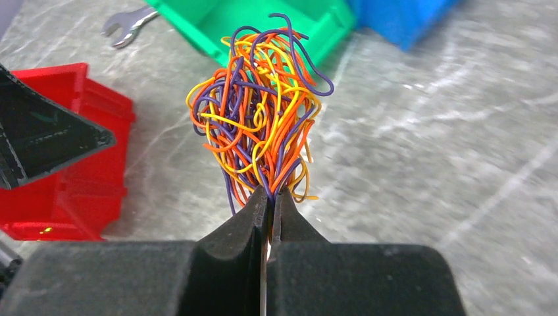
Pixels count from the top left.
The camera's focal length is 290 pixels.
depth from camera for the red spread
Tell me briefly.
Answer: I can't tell, because I don't see any red spread.
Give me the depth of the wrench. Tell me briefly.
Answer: About 373 millimetres from the camera.
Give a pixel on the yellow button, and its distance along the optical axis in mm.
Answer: I don't see any yellow button in this image.
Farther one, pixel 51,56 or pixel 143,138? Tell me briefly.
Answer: It's pixel 51,56.
